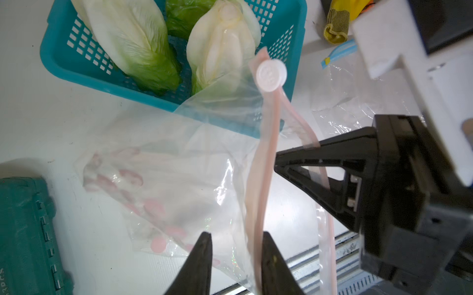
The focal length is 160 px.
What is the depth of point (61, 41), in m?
0.23
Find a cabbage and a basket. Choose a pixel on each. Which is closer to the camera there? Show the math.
Cabbage: at (127, 25), depth ≈ 20.5 cm
Basket: at (74, 57), depth ≈ 24.8 cm
Comparison: 20.5 < 24.8
Answer: cabbage
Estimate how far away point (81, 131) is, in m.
0.31
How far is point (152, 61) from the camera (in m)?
0.25
